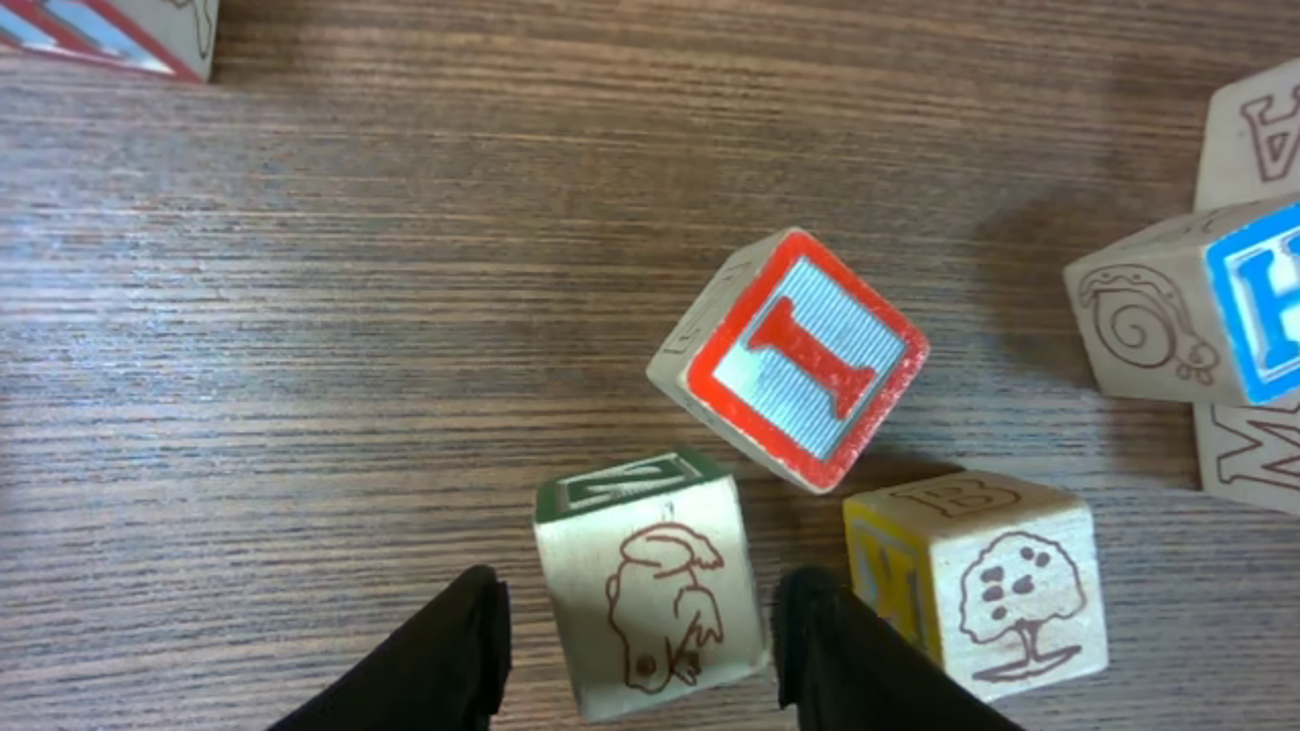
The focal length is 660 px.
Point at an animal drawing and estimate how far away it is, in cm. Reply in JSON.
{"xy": [646, 579], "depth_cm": 9.4}
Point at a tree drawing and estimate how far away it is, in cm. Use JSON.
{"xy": [990, 579], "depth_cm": 10.5}
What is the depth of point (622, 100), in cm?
12.5
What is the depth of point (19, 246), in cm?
10.9
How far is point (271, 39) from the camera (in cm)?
11.4
